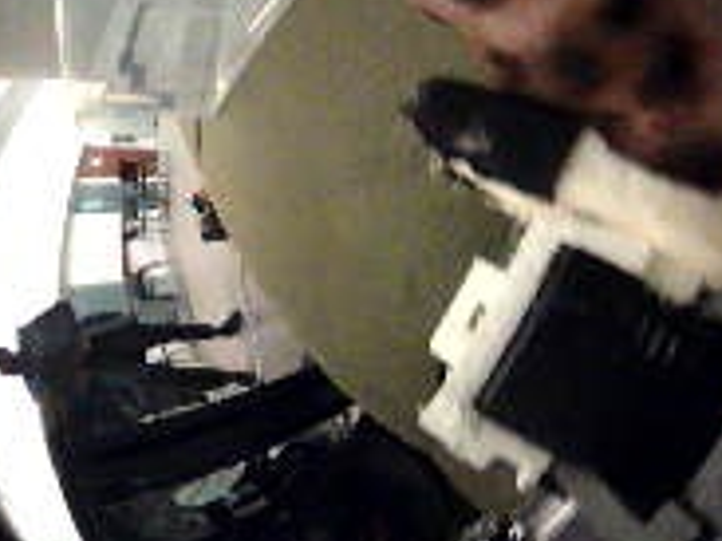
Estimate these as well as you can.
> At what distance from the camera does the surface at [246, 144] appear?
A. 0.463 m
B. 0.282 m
B.
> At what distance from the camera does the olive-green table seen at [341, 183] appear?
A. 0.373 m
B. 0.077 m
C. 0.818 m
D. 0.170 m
D.
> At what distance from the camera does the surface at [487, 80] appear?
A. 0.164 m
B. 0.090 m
B.
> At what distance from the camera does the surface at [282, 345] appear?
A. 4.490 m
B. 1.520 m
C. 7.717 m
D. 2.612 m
B.
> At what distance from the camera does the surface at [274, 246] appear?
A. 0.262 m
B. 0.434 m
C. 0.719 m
A.
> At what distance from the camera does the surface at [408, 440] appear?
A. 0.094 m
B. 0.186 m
B.
